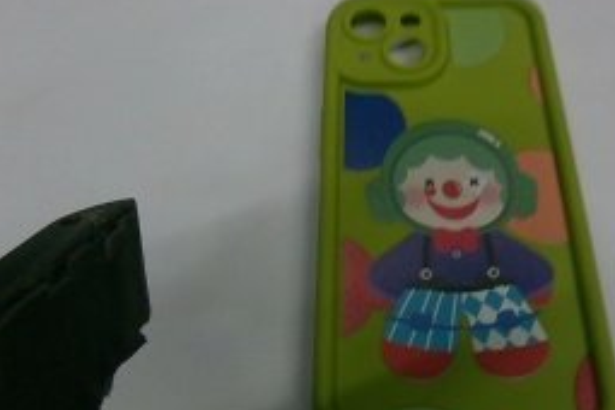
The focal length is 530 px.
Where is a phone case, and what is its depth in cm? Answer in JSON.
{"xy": [466, 370], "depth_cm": 13.1}
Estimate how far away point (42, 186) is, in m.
0.170
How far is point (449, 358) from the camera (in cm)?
13.3
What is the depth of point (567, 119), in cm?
17.3
